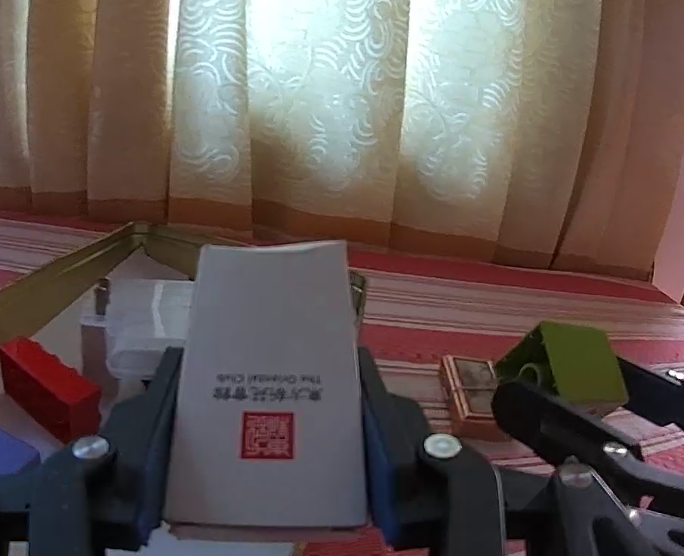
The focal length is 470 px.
Question: Find the depth of the point at 442,359. Answer in centimeters. Round it.
Answer: 33

Question: Find the depth of the point at 7,69. Answer in centimeters. Round it.
Answer: 35

Question: Find the depth of the point at 82,460. Answer in centimeters. Round it.
Answer: 7

Question: Find the depth of the point at 564,291. Answer in centimeters. Round it.
Answer: 56

Question: Find the depth of the point at 318,332. Answer in centimeters. Round it.
Answer: 11

